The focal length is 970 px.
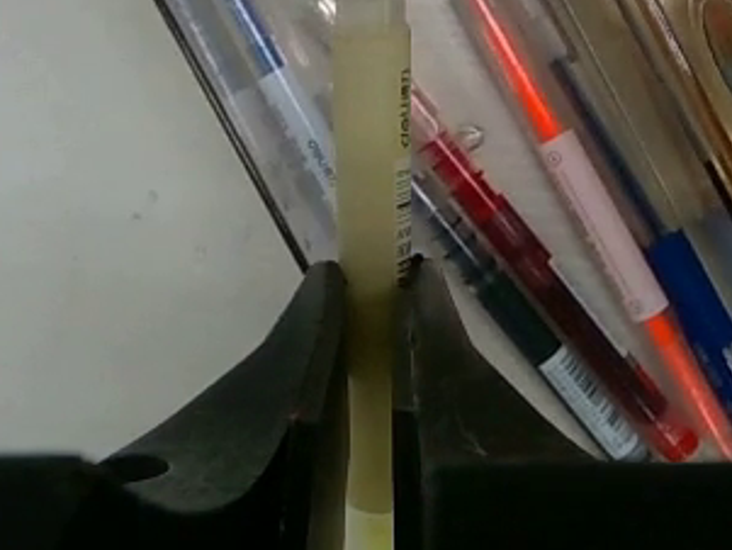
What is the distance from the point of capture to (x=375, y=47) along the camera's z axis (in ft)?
0.450

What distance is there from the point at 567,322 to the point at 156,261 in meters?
0.102

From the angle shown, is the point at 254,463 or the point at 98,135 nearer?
the point at 254,463

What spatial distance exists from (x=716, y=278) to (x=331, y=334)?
0.141m

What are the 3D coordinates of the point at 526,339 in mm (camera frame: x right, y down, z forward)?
(38, 15, 230)

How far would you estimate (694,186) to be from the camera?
217 mm

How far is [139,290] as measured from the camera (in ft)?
0.806

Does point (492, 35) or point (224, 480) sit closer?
point (224, 480)

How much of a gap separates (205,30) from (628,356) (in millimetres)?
129

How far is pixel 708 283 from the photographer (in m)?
0.224

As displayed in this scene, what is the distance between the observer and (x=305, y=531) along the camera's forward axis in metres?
0.069

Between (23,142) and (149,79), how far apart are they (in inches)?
1.42

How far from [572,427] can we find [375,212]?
113mm

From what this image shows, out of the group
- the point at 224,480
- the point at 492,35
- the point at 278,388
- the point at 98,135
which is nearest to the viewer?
the point at 224,480

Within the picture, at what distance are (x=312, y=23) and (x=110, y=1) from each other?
51mm

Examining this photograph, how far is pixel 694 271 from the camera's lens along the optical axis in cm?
22.3

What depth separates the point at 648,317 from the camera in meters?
0.225

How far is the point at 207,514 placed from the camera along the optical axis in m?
0.044

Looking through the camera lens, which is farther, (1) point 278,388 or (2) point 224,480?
(1) point 278,388

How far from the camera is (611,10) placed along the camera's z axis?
0.685 ft

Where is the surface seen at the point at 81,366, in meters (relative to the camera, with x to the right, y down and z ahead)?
(-0.071, 0.022, 0.251)

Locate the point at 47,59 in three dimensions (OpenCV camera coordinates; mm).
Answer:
(-79, -54, 238)

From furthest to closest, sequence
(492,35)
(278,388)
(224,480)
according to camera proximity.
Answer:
(492,35), (278,388), (224,480)
